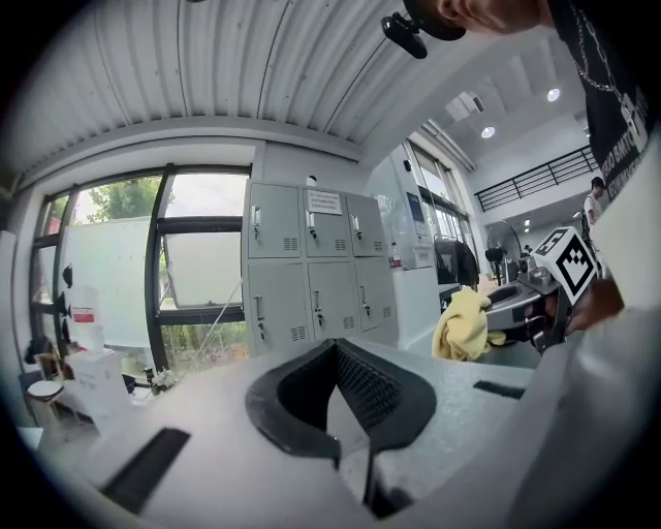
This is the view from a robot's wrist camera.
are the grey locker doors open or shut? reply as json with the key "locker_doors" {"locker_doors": "shut"}
How big is the depth gap between the spot at pixel (x=225, y=328) and the spot at pixel (x=336, y=279)? Tell me briefly. Something like 15.5 inches.
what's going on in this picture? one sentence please a fisheye view from a gripper with black textured fingers shows a bright room with grey metal lockers, big windows, a yellow cloth, a cube with a black and white marker on it, and a person leaning in at the right.
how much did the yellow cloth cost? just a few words can't tell from the photo
